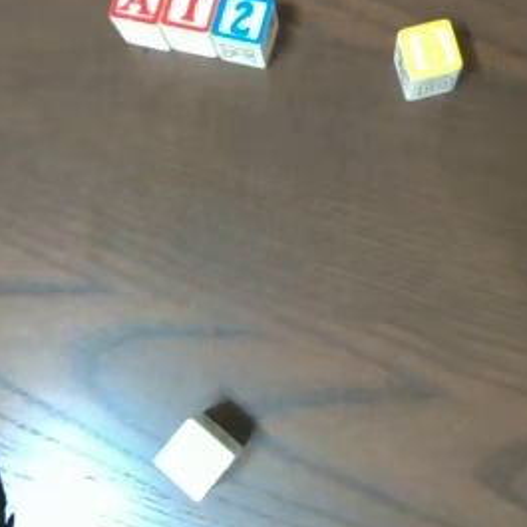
(1) Could you tell me whether the yellow block at <426, 40> would fit into a gap 6 cm wide?
Solution: yes
(2) please estimate depth for the red-and-white block at <140, 0>
Give it in cm. Number only.
Solution: 36.4
